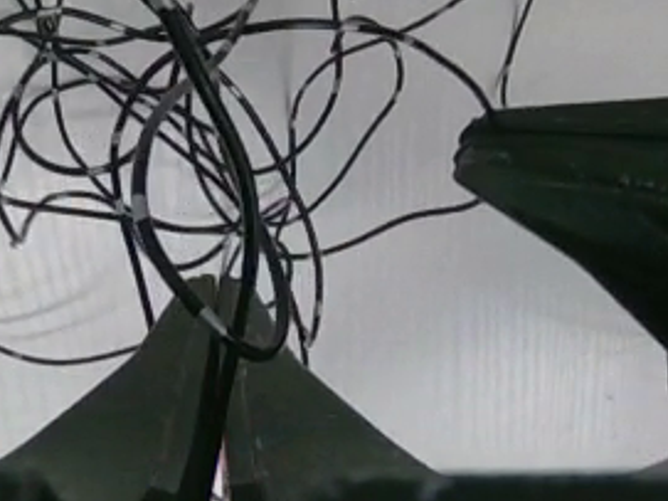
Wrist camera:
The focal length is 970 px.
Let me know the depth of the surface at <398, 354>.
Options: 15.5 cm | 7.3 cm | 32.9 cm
32.9 cm

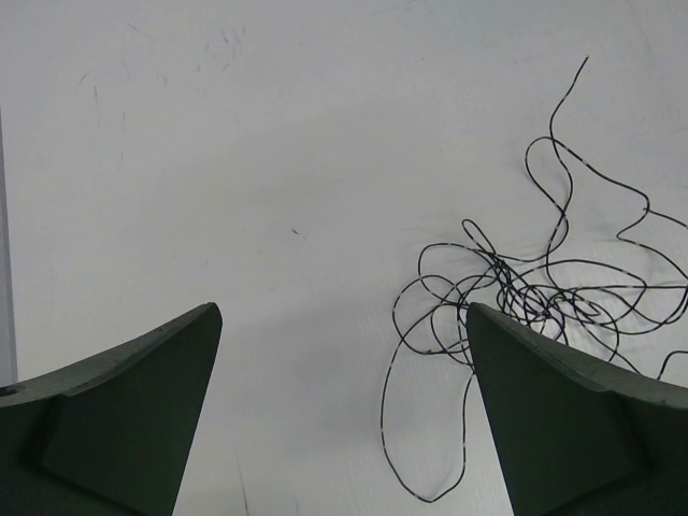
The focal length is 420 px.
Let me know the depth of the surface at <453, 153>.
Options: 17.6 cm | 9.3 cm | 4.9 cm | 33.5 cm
33.5 cm

